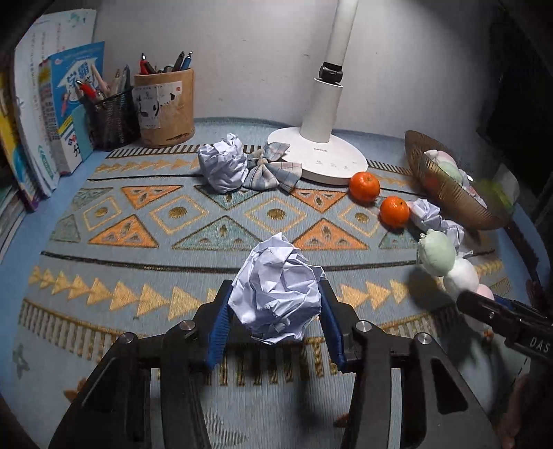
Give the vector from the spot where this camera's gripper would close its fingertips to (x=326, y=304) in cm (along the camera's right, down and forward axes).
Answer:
(2.5, 0.0, -3.7)

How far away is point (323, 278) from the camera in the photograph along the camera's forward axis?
11.4 cm

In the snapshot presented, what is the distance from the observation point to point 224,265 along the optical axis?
16.5 centimetres

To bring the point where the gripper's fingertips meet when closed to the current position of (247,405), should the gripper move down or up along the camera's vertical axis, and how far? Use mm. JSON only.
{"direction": "down", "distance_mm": 74}

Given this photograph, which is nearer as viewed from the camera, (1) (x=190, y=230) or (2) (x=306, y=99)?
(1) (x=190, y=230)

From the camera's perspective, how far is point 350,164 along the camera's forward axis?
0.919 ft

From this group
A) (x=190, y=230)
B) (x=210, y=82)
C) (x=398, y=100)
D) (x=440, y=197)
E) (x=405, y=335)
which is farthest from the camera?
(x=398, y=100)

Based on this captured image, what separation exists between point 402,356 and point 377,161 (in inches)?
14.42

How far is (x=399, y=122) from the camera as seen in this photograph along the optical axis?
1.172 feet

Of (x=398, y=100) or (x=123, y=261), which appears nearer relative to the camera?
(x=123, y=261)

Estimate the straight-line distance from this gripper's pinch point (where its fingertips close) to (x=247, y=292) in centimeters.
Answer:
3.5

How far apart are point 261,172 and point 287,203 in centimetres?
4.7

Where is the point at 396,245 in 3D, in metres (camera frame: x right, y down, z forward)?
(0.136, 0.016, 0.208)

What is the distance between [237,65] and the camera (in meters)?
0.272

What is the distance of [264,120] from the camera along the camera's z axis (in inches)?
13.96

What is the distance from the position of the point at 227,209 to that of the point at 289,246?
4.47 inches

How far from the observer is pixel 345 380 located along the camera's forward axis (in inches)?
4.50

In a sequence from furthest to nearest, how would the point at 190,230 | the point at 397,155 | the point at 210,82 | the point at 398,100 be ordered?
the point at 397,155 → the point at 398,100 → the point at 210,82 → the point at 190,230

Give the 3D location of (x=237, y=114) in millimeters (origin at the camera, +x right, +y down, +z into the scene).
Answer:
(-66, -211, 342)

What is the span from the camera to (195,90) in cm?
29.5

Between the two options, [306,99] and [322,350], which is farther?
[306,99]

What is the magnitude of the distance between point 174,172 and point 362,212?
23.4 cm

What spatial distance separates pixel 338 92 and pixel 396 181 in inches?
6.88

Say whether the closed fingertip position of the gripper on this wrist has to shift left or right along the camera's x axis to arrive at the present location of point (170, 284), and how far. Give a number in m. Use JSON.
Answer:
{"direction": "left", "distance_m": 0.079}

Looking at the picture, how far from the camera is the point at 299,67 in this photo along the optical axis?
28.1 cm

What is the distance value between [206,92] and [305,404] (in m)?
0.431

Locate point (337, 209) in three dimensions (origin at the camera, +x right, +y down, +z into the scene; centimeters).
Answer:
(7.1, -2.4, 23.3)
